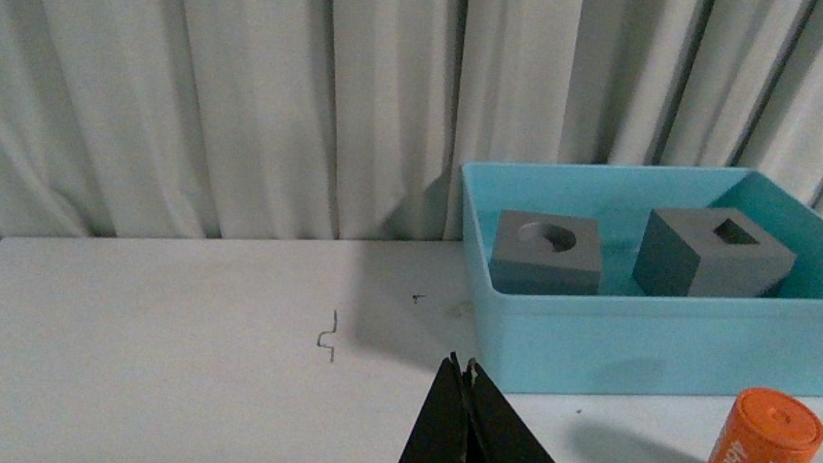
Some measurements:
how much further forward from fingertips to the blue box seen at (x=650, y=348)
~23.9 cm
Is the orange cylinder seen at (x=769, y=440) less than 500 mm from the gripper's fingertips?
yes
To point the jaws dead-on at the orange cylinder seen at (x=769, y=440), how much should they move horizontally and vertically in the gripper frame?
20.1 cm right; 18.0 cm down
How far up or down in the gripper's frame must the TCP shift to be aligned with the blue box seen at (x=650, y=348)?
20.1 cm down
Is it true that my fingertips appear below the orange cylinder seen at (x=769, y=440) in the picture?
no
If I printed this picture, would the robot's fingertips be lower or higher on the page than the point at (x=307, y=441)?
higher
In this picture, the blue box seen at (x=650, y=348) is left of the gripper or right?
right
